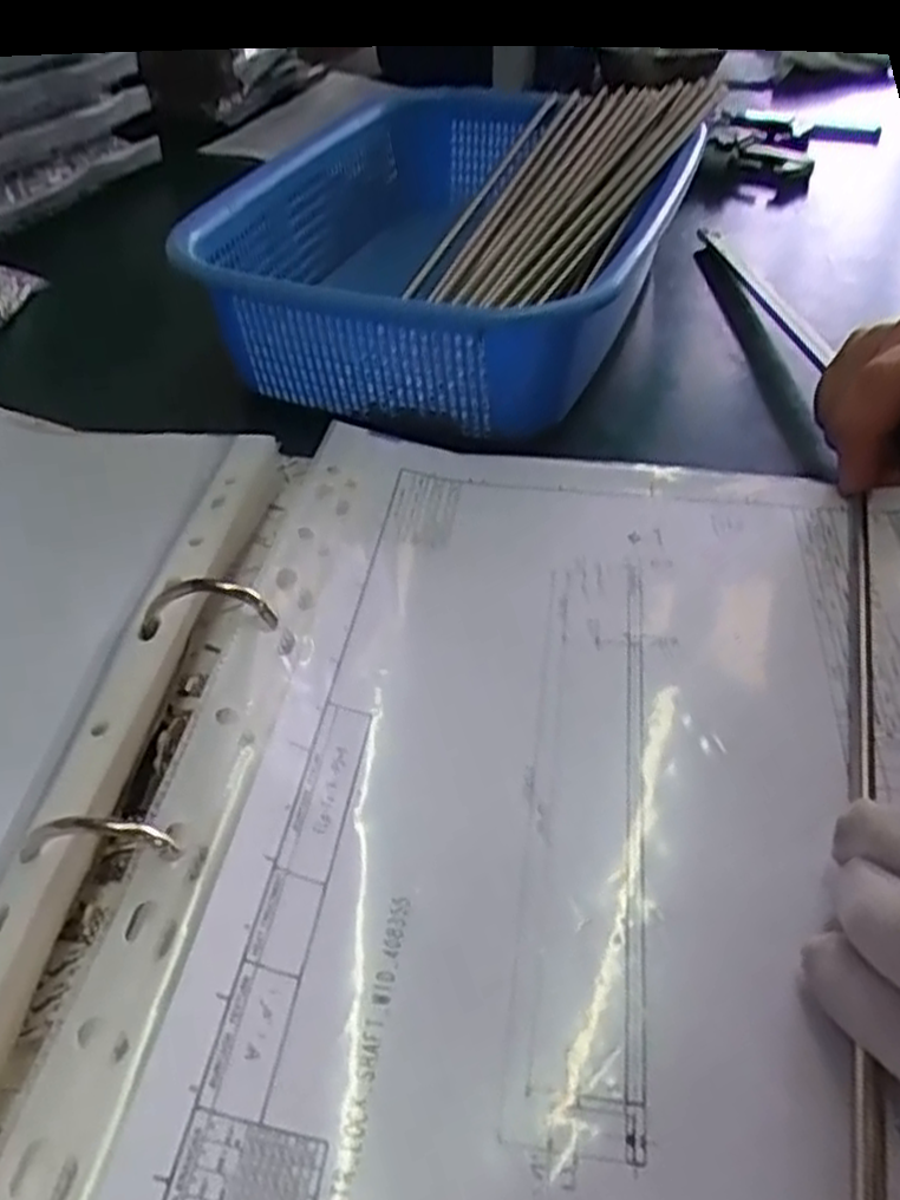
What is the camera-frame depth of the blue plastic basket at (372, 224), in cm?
48.6
